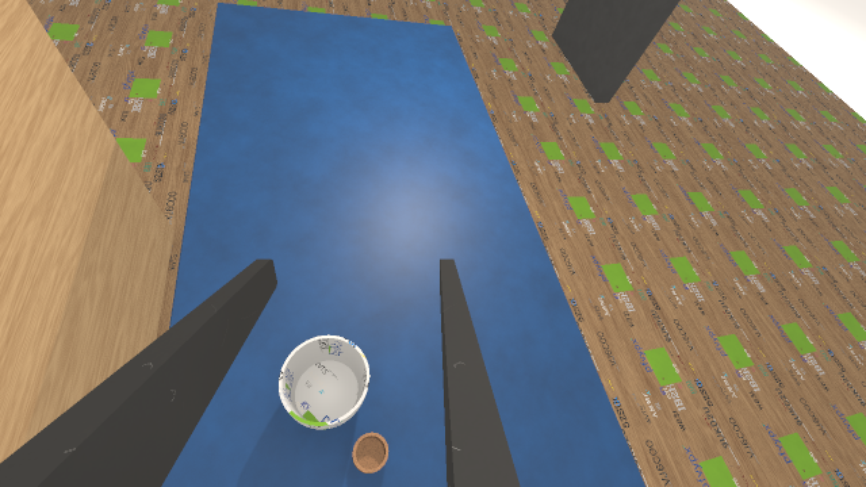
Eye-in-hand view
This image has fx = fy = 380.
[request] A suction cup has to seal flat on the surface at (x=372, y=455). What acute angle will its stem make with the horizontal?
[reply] 89°
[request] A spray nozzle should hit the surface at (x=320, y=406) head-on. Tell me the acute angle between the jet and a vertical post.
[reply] 0°
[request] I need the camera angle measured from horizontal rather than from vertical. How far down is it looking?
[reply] 55°
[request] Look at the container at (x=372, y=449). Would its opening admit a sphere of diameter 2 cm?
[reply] yes
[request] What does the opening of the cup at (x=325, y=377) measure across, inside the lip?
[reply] 8 cm
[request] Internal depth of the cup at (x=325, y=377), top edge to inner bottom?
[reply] 6 cm
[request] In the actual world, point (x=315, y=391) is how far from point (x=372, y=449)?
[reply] 9 cm
